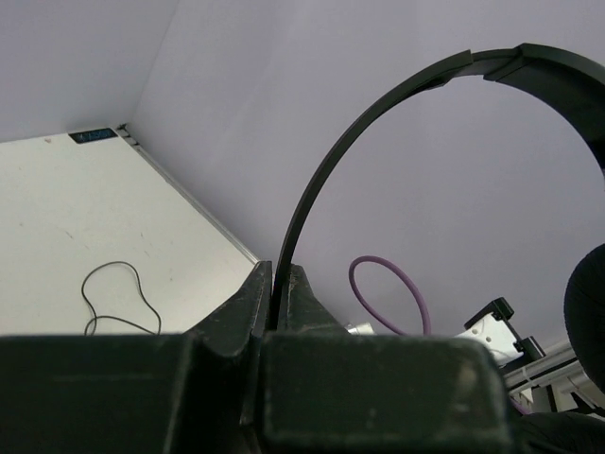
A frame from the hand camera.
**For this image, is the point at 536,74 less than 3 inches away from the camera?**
Nope.

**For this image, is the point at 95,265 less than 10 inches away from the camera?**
Nope.

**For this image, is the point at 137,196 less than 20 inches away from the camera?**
Nope.

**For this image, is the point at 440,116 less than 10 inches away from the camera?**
Nope.

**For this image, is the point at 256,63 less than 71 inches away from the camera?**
Yep.

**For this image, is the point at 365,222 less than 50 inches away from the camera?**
Yep.

